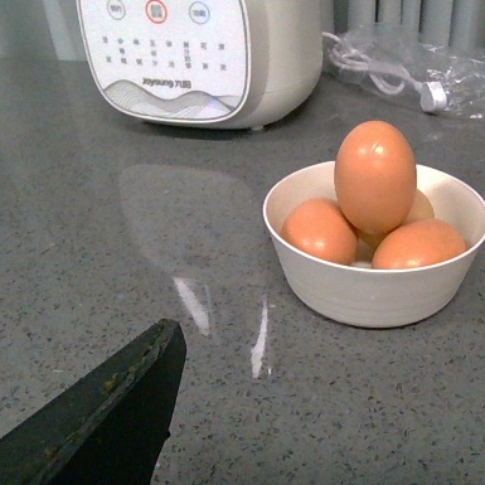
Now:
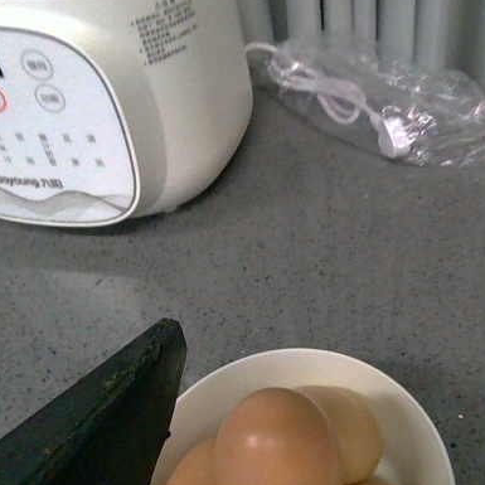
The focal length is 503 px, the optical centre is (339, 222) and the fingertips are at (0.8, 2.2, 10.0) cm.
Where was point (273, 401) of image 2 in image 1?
[376, 130]
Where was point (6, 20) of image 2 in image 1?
out of view
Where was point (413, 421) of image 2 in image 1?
[462, 197]
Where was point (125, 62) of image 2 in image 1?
out of view
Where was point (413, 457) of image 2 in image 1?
[459, 216]
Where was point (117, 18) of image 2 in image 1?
out of view
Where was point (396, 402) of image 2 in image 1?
[448, 188]
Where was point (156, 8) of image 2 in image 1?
out of view
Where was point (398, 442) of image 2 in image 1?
[448, 213]
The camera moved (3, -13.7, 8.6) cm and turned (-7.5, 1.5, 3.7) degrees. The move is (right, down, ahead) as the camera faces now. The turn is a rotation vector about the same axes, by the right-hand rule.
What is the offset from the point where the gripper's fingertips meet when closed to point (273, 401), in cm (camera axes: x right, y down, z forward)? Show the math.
In image 1: (376, 130)
Lens distortion: small
Corrected for the turn = (376, 130) rotated by (7.5, -1.5, -3.7) degrees = (355, 58)
Shift in y = 58 − 401 = -343 px
Pixels from centre = 58 − 222 = -164 px
Depth = (focal length × move down − pixels from centre × move ahead) / shift = (503 × (-13.7) − (-164) × 8.6) / (-343) = (-6891.1 − (-1410.4)) / (-343) = -5480.7 / (-343) = 16.0 cm
Right of the camera = (x − centre x) × depth / focal length = (273 − 339) × 16.0 / 503 = -2.1 cm
Down from the camera = (y − centre y) × depth / focal length = (401 − 222) × 16.0 / 503 = 5.7 cm
From the fingertips = (right, down, depth) − fingertips = (-2.1, 5.7, 16.0) − (0.8, 2.2, 10.0) = (-2.9, 3.5, 6.0) cm
Between the fingers? no
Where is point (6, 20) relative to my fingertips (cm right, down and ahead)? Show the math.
In image 1: out of view, so can't triangulate
Depth ≈ 25.1 cm
Right of the camera ≈ -16.8 cm
Down from the camera ≈ -10.2 cm
From the fingertips = (right, down, depth) − fingertips = (-16.8, -10.2, 25.1) − (0.8, 2.2, 10.0) = (-17.6, -12.4, 15.1) cm
Between the fingers? no
